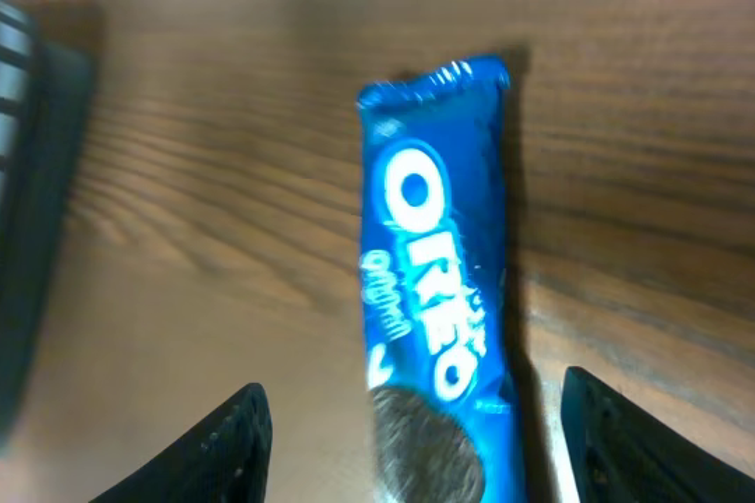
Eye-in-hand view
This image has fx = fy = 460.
What is the distance that the fingertips are from the blue packet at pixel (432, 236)? [centimetres] Leave out the unit.
7.0
